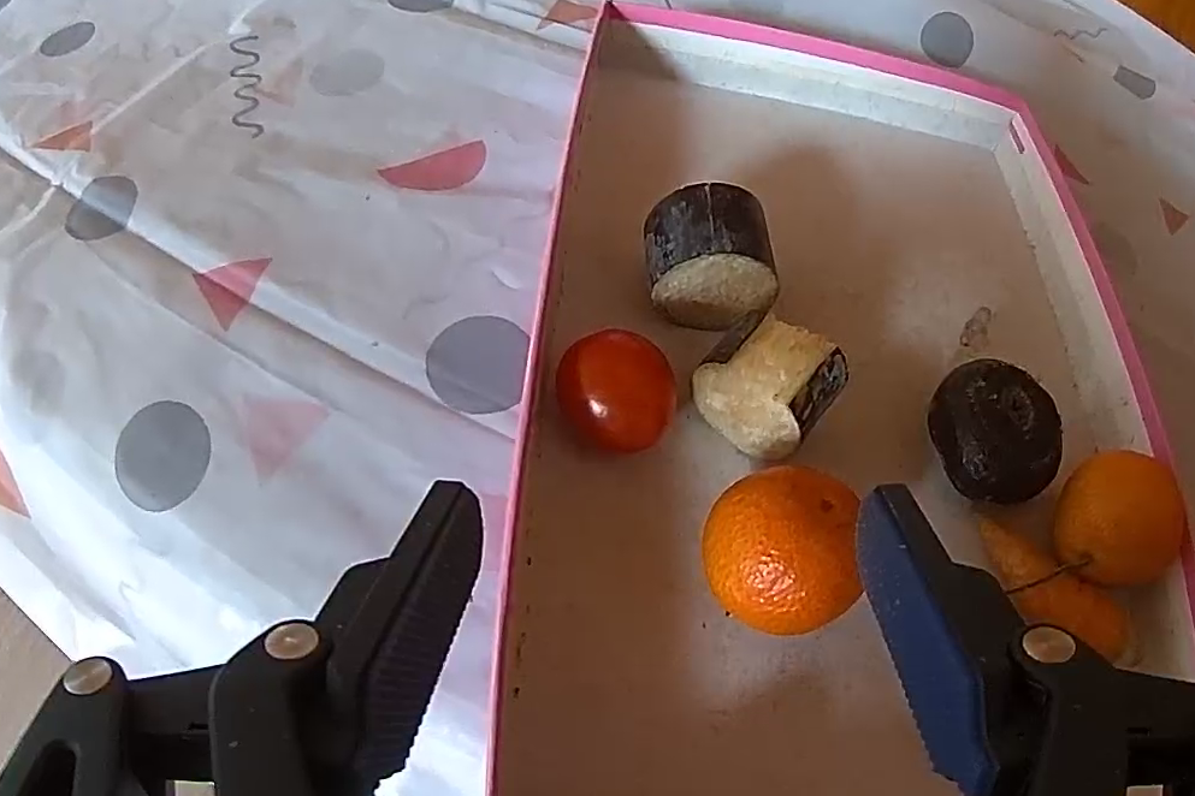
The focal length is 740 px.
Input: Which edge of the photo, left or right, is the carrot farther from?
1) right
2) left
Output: 2)
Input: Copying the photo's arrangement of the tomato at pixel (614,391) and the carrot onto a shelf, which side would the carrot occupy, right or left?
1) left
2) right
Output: 2)
